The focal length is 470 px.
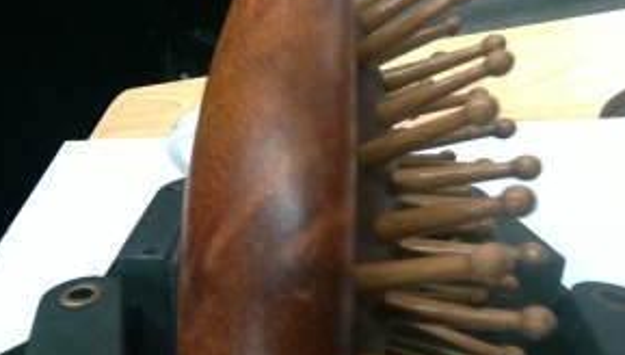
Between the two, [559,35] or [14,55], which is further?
[14,55]

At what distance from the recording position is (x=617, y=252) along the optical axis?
208 mm

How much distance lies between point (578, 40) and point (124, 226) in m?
0.355

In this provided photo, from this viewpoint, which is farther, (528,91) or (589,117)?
(528,91)

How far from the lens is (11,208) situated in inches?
44.23

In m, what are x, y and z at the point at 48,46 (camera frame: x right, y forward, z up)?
(-0.683, 1.167, 0.340)

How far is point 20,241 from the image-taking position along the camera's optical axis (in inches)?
17.86

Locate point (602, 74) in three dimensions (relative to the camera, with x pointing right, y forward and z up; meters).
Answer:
(0.163, 0.281, 0.058)

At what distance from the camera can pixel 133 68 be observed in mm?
1365

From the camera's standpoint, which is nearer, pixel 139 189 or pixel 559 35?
pixel 559 35

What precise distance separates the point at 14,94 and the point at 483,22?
1.186 m

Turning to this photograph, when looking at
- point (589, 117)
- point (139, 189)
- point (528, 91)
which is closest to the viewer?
point (589, 117)

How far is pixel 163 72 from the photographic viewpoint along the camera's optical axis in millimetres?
1450

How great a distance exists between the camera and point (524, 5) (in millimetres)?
1196

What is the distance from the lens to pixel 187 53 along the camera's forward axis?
56.42 inches

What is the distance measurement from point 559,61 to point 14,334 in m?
0.456

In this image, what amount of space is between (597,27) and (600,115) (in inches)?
2.66

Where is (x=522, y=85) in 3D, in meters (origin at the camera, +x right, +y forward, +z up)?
(0.128, 0.302, 0.056)

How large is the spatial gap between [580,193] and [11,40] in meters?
1.268

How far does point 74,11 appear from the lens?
1.211 metres

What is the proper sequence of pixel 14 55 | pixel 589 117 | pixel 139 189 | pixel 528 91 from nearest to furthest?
pixel 589 117
pixel 528 91
pixel 139 189
pixel 14 55

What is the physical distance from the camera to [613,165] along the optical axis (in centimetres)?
22.9

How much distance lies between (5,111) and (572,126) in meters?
1.233
